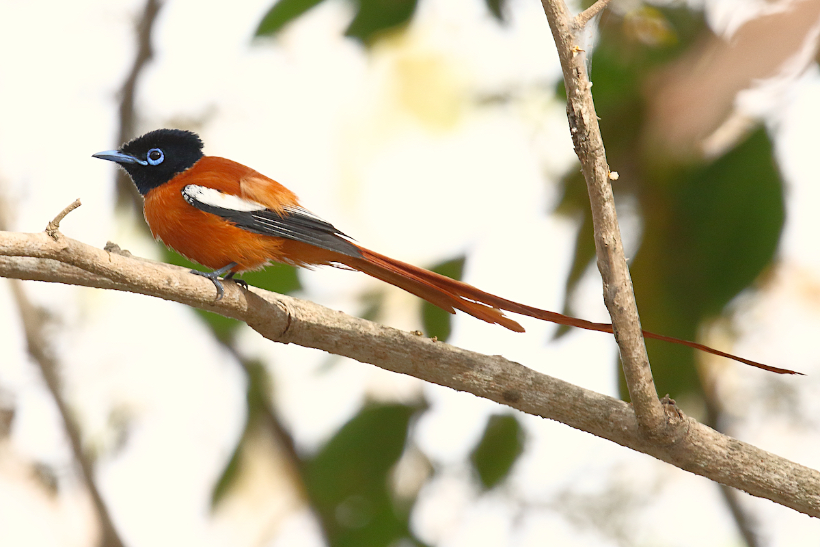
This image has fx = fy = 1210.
From the camera, how far is the bird seen at (x=290, y=232) in inches? No need to be exact. Answer in a sentence.
Answer:
The depth at the bird seen at (x=290, y=232) is 19 inches.
Guess how far the point at (x=681, y=377) is from the lens. [inches] No need to be exact. Answer in a sentence.
Answer:
Judging by eye, the point at (x=681, y=377) is 22 inches from the camera.
what is distance between the point at (x=681, y=377) and the bird seen at (x=290, y=232)
[inches] No need to be exact. Answer in a sentence.
Answer:
The actual distance between the point at (x=681, y=377) and the bird seen at (x=290, y=232) is close to 8 inches.
Depth to the point at (x=674, y=425), please. [inches] No need to be exact. Answer in a sentence.
Answer:
From the viewpoint of this photo, the point at (x=674, y=425) is 18 inches away.
What's the 3D distance the point at (x=238, y=236) to the point at (x=294, y=215) in inches? No need to be exact. Answer in a sentence.
Answer:
Measured point to point, the point at (x=238, y=236) and the point at (x=294, y=215) are 1 inch apart.
